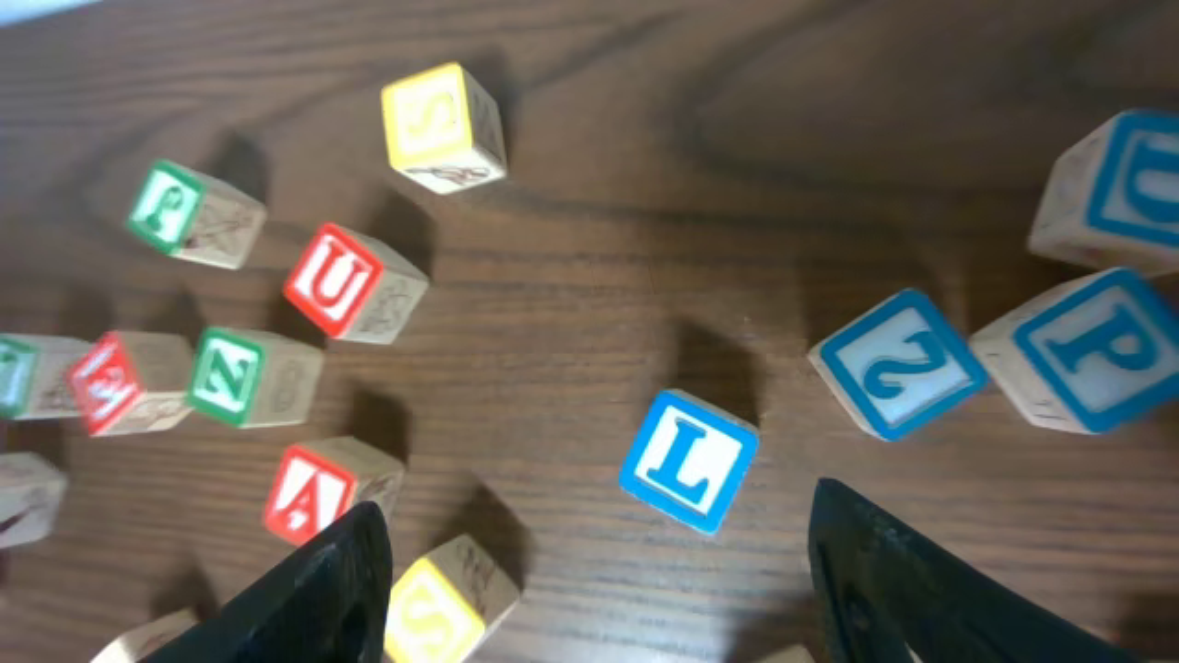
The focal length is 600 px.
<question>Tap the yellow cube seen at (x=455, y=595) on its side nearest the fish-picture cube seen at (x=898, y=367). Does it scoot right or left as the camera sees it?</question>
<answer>left</answer>
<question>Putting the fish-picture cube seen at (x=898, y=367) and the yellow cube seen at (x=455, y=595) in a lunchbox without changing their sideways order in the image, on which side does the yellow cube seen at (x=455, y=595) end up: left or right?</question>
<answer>left</answer>
